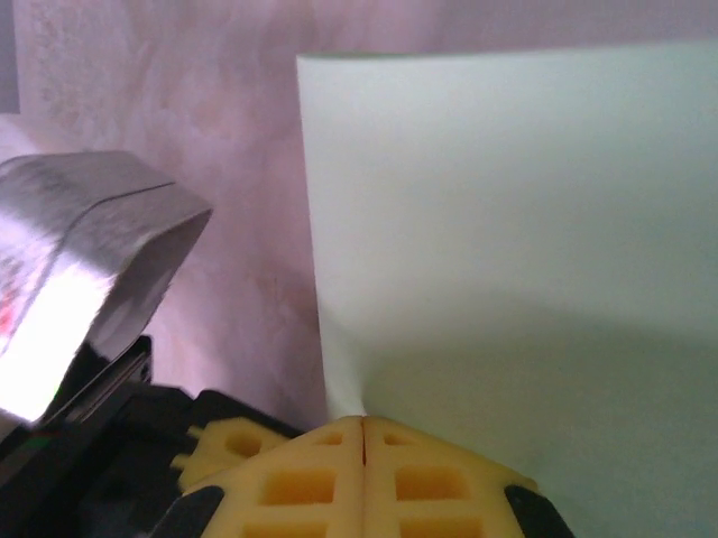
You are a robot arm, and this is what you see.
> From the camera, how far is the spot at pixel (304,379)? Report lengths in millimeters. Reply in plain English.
The spot at pixel (304,379) sits 146 millimeters from the camera.
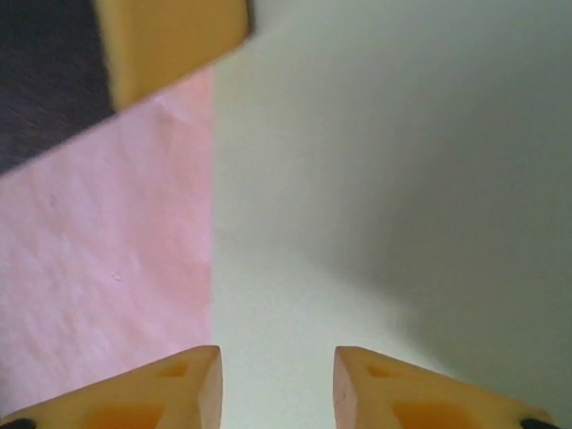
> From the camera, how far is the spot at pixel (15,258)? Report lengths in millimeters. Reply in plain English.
The spot at pixel (15,258) sits 267 millimeters from the camera.
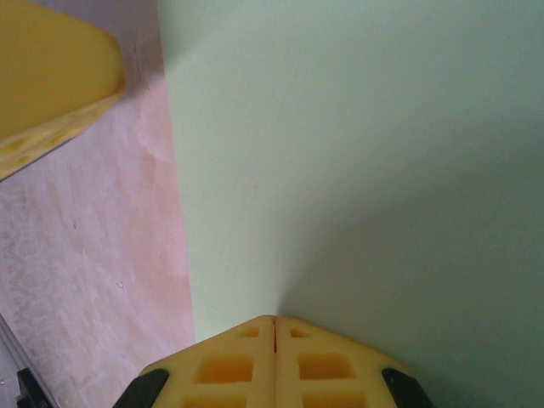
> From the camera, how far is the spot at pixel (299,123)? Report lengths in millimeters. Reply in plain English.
The spot at pixel (299,123) sits 78 millimeters from the camera.
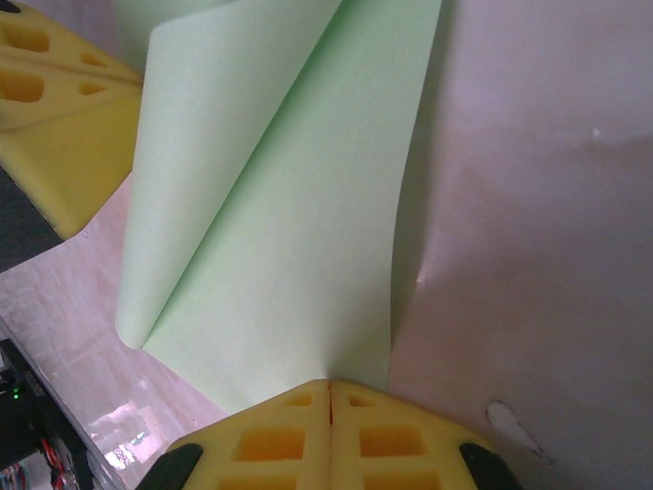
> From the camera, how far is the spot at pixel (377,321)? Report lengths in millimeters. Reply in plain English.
The spot at pixel (377,321) sits 79 millimeters from the camera.
